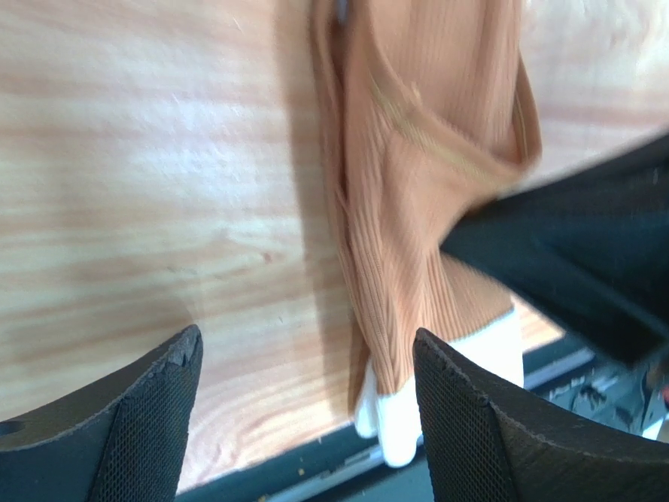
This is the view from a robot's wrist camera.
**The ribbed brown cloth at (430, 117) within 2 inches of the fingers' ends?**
No

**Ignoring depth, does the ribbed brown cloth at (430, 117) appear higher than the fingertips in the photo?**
Yes

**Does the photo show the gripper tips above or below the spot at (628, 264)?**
Below

